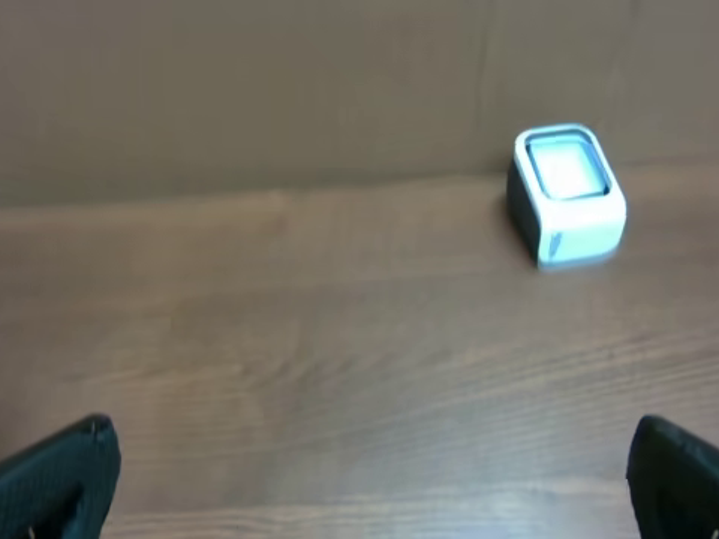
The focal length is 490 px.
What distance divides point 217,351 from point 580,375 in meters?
0.321

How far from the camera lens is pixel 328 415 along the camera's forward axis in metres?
0.398

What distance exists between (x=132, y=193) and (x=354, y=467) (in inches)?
18.68

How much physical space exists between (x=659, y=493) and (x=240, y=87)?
1.793 feet

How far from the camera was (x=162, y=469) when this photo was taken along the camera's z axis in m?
0.374

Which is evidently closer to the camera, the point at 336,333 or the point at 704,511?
the point at 704,511

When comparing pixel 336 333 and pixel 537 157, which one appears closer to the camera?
pixel 336 333

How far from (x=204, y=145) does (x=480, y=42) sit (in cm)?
33.6

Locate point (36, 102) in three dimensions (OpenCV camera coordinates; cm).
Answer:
(-36.4, -18.8, 55.0)

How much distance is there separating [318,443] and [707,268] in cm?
42.6

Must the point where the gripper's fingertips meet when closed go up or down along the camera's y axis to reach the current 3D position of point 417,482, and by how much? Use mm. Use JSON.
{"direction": "down", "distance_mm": 124}

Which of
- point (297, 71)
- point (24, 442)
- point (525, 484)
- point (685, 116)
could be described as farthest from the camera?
point (685, 116)

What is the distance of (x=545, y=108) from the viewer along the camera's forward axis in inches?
21.99

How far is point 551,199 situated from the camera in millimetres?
472

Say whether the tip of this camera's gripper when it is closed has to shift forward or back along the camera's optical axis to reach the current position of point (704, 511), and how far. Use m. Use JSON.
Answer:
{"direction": "back", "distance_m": 0.028}

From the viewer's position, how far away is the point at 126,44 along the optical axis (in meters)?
0.499

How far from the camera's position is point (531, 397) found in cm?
40.0

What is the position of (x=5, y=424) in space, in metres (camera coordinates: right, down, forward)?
(-0.296, 0.130, 0.407)

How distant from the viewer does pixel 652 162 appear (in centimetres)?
61.5

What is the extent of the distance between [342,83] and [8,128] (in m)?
0.400

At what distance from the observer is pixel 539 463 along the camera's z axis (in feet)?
1.187

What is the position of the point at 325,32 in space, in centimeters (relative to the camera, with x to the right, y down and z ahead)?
(-3.4, -24.1, 49.3)

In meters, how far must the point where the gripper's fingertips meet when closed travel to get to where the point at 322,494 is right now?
0.292

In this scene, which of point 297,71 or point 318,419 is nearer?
point 318,419

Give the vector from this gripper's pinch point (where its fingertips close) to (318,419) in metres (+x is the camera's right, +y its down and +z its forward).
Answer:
(-0.034, 0.089, 0.301)

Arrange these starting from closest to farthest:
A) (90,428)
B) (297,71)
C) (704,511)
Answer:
(704,511) < (90,428) < (297,71)

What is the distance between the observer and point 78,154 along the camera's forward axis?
0.601 metres
